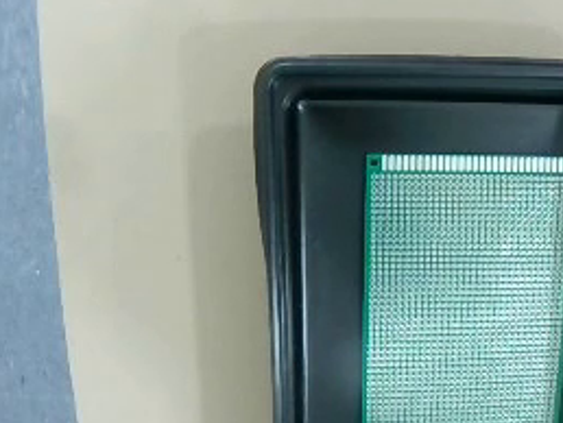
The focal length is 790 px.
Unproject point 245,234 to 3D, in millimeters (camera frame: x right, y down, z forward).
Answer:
(-13, 8, 283)

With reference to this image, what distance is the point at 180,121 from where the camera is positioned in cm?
27.6

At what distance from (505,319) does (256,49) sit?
0.135 meters

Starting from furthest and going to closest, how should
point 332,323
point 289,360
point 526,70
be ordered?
point 332,323 → point 289,360 → point 526,70

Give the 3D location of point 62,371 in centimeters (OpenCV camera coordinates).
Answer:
(-35.0, 25.0, 120.0)

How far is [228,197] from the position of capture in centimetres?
28.0

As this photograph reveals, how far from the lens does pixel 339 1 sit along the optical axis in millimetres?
270

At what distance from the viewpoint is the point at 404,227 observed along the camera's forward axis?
0.918 ft

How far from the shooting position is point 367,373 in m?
0.288

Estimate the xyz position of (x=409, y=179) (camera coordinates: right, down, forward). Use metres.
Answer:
(0.045, -0.011, 0.276)

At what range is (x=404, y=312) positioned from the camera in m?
0.285

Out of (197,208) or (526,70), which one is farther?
(197,208)

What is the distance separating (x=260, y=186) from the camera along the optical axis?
0.814 feet

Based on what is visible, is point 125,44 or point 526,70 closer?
point 526,70

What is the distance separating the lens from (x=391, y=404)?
29.1 cm

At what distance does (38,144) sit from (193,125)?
0.933 metres

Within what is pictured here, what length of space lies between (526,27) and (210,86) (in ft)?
0.379

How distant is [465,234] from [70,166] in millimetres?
145

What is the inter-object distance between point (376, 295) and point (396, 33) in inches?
3.72

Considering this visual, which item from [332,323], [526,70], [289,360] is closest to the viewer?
[526,70]

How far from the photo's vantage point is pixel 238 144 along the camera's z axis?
277mm

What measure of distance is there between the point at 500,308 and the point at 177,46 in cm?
15.2

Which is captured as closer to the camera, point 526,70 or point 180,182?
point 526,70
